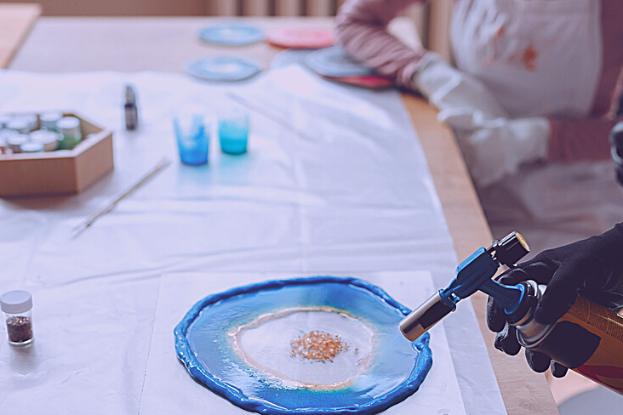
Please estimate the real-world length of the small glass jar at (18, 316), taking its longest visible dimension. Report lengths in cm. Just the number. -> 5.9
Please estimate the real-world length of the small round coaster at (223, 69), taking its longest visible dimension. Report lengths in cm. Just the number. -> 13.5
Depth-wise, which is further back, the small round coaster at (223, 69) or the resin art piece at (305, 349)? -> small round coaster
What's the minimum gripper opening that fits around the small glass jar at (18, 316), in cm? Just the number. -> 2.8
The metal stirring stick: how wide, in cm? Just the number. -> 0.6
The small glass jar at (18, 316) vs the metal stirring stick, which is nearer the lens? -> small glass jar
